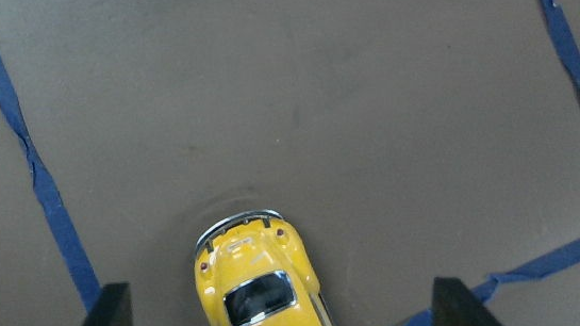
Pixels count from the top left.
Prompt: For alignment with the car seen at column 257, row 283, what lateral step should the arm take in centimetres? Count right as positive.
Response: -0.6

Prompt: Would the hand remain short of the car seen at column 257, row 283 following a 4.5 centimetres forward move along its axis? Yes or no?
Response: no

